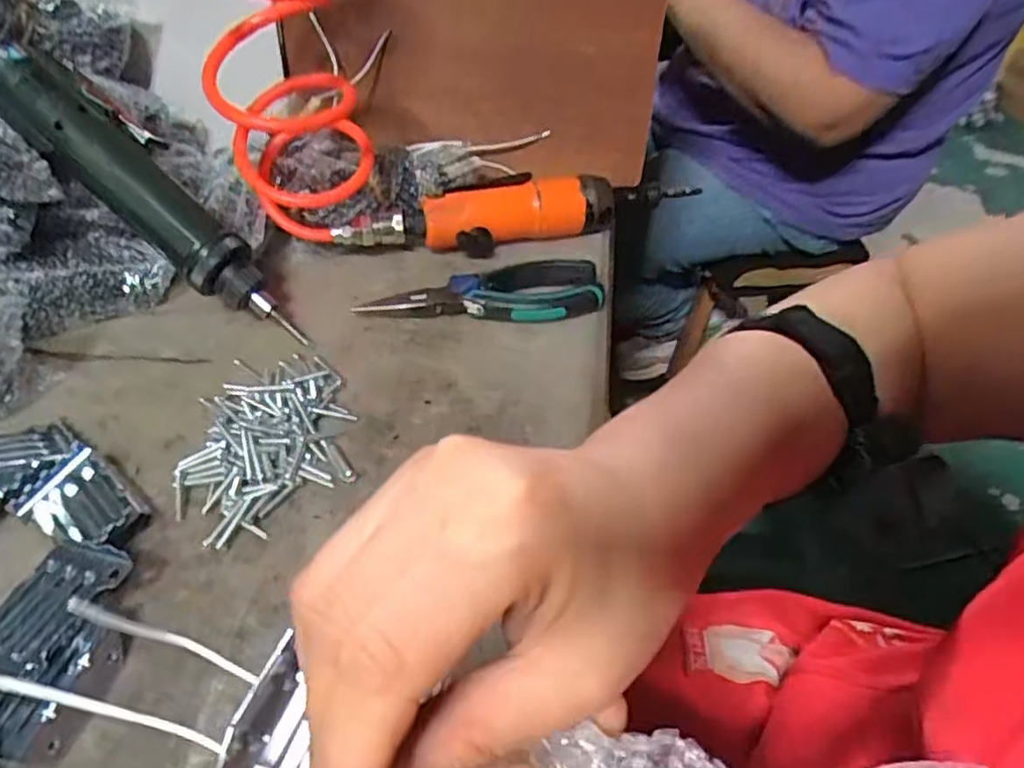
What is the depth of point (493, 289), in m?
0.441
